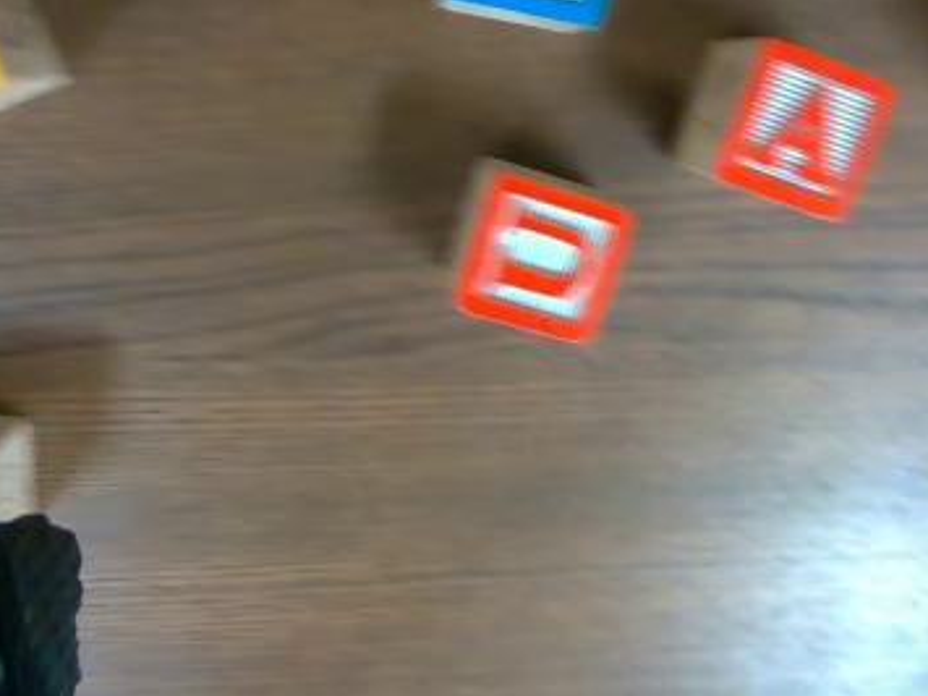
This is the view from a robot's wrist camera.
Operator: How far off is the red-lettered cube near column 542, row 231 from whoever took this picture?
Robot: 17.1 cm.
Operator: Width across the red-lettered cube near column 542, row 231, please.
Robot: It measures about 3.4 cm.
